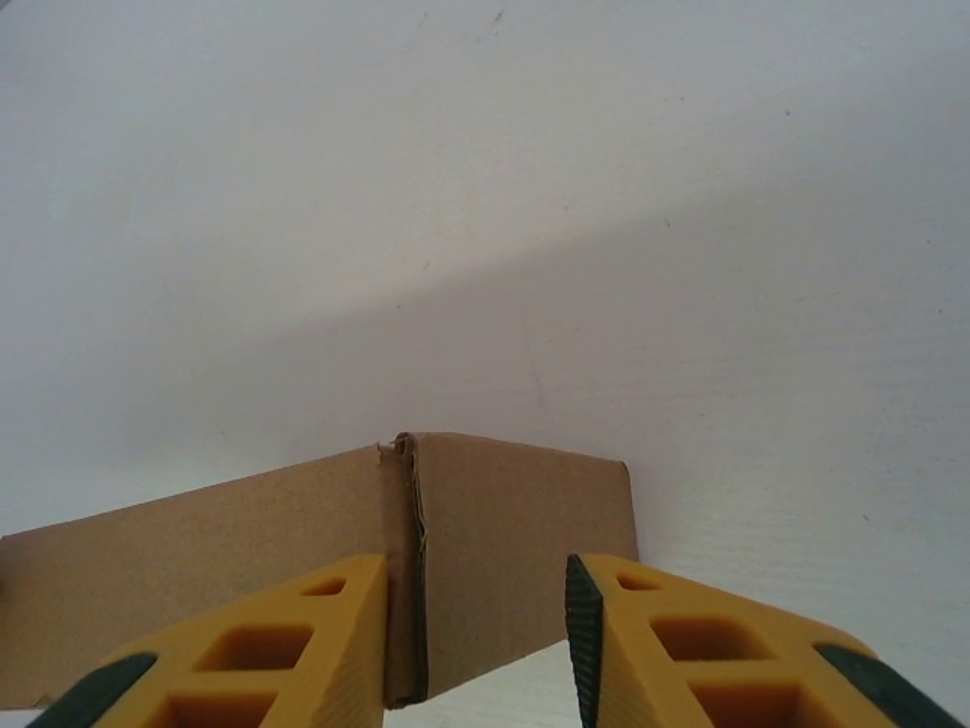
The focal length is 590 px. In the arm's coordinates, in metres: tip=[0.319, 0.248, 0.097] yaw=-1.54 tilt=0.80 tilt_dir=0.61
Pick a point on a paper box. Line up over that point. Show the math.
Paper box: at (516, 516)
Where the gripper would land: (494, 588)
Offset right in the image ≈ -0.005 m, after correcting for the viewing angle (in raw pixels, the point is right of the landing spot)
Offset up in the image ≈ 0.010 m
Image right, in the arm's axes = (cos(yaw), sin(yaw)) = (cos(-1.54), sin(-1.54)) = (0.031, -1.000)
Image up, in the arm's axes = (-sin(yaw), cos(yaw)) = (1.000, 0.031)
Move = offset right × image right + offset up × image up = -0.005 × (0.031, -1.000) + 0.010 × (1.000, 0.031) = (0.010, 0.005) m
Target = tip + move = (0.319, 0.248) + (0.010, 0.005) = (0.329, 0.253) m
Length of the move = √(0.010² + 0.005²) = 0.011 m
Already lined up (within 0.02 m)? 0.011 < 0.02, so yes
